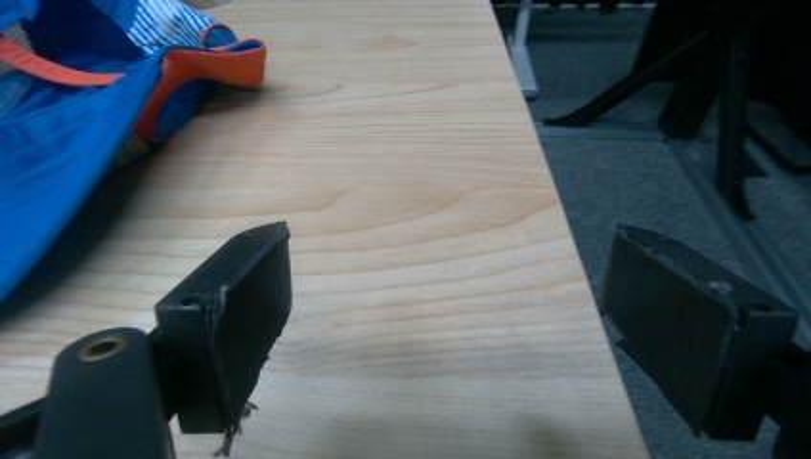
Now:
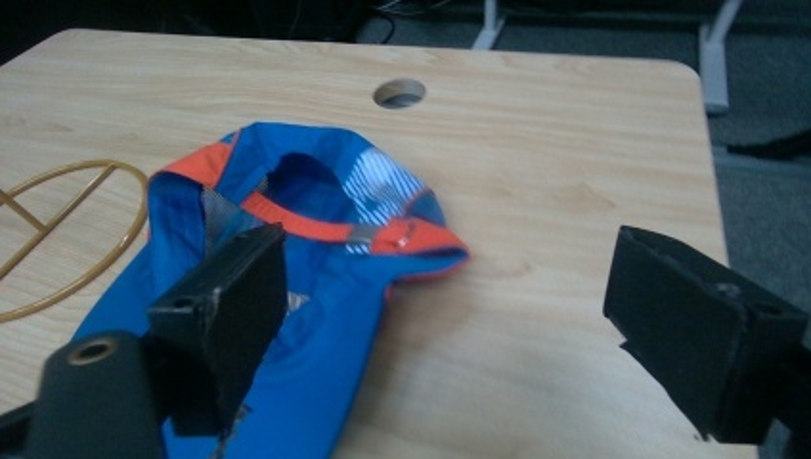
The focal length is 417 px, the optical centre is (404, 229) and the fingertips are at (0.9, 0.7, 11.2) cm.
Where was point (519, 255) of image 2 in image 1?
[329, 80]
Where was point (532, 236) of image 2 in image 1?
[342, 68]
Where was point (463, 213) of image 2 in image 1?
[274, 63]
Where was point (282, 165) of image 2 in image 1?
[41, 12]
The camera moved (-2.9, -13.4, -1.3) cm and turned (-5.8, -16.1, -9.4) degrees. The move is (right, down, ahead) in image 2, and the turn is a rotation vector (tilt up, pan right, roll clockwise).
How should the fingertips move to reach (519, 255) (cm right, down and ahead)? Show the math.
Match in image 1: (329, 80)
Lens distortion: small
With the camera's turn undone = (329, 80) rotated by (5.8, 16.1, 9.4) degrees = (476, 30)
Shift in y = 30 - 255 = -225 px
Pixels from centre = 30 - 229 = -199 px
Depth = (focal length * move down - pixels from centre * move ahead) / shift = (417 * (-13.4) - (-199) * (-1.3)) / (-225) = (-5587.8 - 258.7) / (-225) = -5846.5 / (-225) = 26.0 cm
Right of the camera = (x - centre x) * depth / focal length = (519 - 404) * 26.0 / 417 = 7.2 cm
Down from the camera = (y - centre y) * depth / focal length = (255 - 229) * 26.0 / 417 = 1.6 cm
From the fingertips = (right, down, depth) - fingertips = (7.2, 1.6, 26.0) - (0.9, 0.7, 11.2) = (6.3, 0.9, 14.8) cm
Would closing now pinch that exact spot? no
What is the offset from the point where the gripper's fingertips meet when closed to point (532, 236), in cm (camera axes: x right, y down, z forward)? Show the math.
Match in image 1: (342, 68)
Lens distortion: small
With the camera's turn undone = (342, 68) rotated by (5.8, 16.1, 9.4) degrees = (492, 17)
Shift in y = 17 - 236 = -219 px
Pixels from centre = 17 - 229 = -212 px
Depth = (focal length * move down - pixels from centre * move ahead) / shift = (417 * (-13.4) - (-212) * (-1.3)) / (-219) = (-5587.8 - 275.6) / (-219) = -5863.4 / (-219) = 26.8 cm
Right of the camera = (x - centre x) * depth / focal length = (532 - 404) * 26.8 / 417 = 8.2 cm
Down from the camera = (y - centre y) * depth / focal length = (236 - 229) * 26.8 / 417 = 0.4 cm
From the fingertips = (right, down, depth) - fingertips = (8.2, 0.4, 26.8) - (0.9, 0.7, 11.2) = (7.3, -0.3, 15.6) cm
Would closing now pinch that exact spot? no
